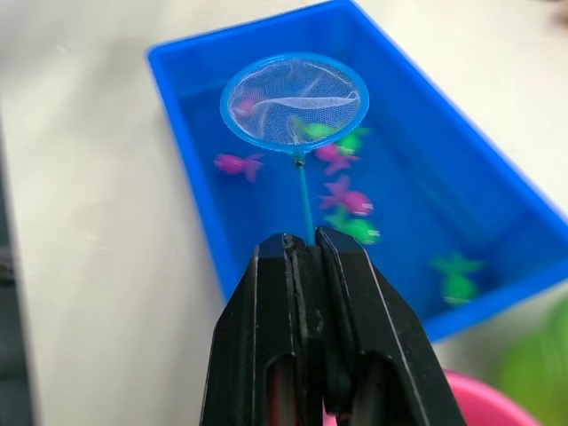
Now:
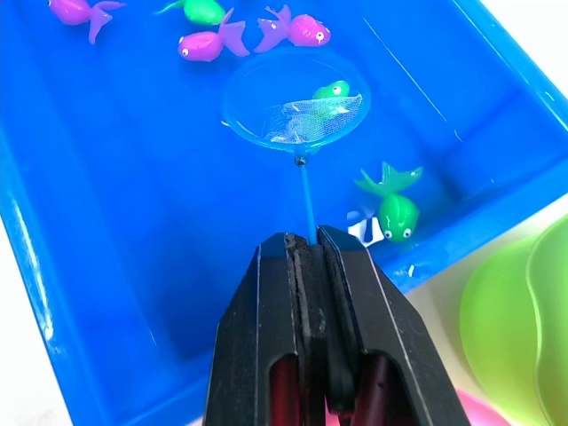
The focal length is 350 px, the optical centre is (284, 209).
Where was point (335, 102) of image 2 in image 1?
moved
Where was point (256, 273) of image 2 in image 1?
on the gripper
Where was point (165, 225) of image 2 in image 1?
hidden
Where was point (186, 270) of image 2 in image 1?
hidden
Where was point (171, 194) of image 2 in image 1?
hidden
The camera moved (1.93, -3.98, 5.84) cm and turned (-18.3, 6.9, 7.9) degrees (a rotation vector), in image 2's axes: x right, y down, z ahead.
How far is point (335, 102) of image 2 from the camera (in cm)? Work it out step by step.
Same point in image 1: it moved, so can't triangulate
Depth ≈ 16.6 cm
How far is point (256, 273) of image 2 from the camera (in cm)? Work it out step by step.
Same point in image 1: it moves with the camera, so can't triangulate
Depth ≈ 7.0 cm
